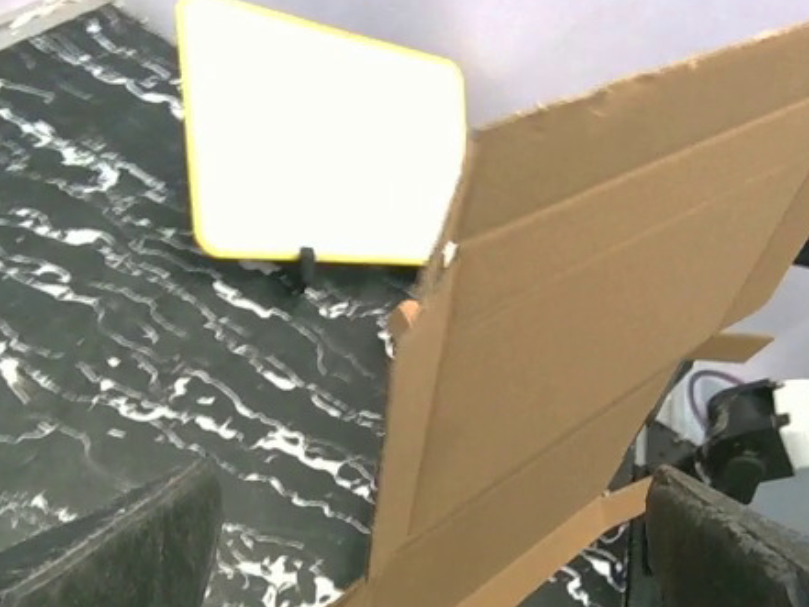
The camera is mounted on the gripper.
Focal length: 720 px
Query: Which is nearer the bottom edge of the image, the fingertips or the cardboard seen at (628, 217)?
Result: The fingertips.
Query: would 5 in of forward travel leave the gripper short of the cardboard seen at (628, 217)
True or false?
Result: False.
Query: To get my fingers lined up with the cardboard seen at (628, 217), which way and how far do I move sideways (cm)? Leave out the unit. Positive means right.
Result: 5.3
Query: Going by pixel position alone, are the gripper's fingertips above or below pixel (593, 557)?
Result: Above.
